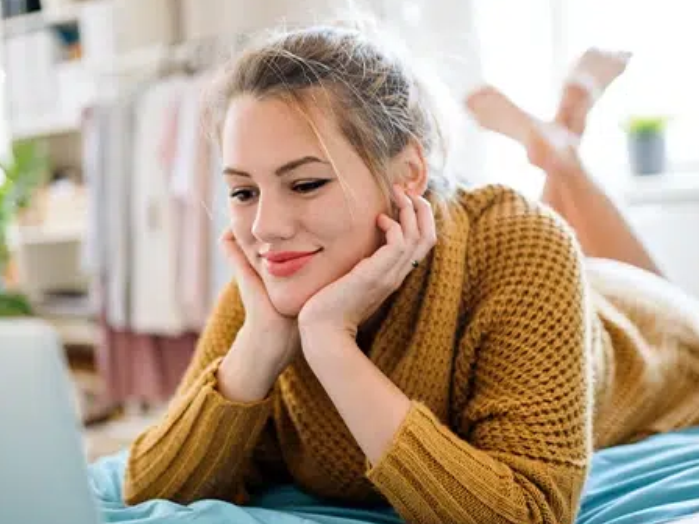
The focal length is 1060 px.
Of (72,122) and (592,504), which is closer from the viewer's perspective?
(592,504)

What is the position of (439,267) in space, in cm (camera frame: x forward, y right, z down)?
(121, 10, 1)

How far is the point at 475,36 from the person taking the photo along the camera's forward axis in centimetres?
314

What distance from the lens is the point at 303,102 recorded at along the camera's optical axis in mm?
1155

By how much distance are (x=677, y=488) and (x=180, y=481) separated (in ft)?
1.85

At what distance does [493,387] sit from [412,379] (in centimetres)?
10

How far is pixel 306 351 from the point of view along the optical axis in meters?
1.12

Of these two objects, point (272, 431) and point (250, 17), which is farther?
point (250, 17)

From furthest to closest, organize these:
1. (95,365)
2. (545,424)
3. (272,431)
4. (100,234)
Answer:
(95,365) > (100,234) > (272,431) > (545,424)

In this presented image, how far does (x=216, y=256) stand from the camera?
3243 mm

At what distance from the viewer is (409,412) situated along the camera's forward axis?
3.48ft

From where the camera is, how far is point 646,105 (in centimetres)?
325

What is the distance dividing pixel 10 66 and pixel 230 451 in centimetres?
337

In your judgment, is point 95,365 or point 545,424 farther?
point 95,365

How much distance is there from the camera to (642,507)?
45.6 inches

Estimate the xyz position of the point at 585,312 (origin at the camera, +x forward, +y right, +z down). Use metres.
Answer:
(1.17, 0.26, 0.06)

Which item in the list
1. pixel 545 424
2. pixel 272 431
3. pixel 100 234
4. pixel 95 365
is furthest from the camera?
pixel 95 365

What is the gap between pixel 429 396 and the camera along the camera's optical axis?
1194 mm

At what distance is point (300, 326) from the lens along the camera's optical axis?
3.73 feet

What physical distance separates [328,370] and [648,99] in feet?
7.95

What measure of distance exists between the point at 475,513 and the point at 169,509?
0.34 metres

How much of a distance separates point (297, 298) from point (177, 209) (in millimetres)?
2212

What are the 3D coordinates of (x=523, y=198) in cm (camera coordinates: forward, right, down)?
(129, 21, -8)
